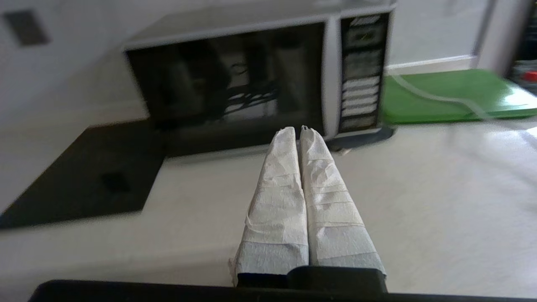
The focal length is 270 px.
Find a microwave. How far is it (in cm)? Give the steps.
Location: (252, 67)
Endpoints: (137, 86), (385, 60)
Apparent size = √((385 - 137)² + (86 - 60)²) = 249 px
Real size ≈ 47.0 cm
Distance = focal length × real size / apparent size = 270 × 47.0 / 249 = 51.0 cm
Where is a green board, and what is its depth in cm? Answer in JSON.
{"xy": [504, 100], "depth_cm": 64.0}
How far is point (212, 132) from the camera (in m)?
0.573
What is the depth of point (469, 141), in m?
0.571
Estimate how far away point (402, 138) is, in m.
0.615
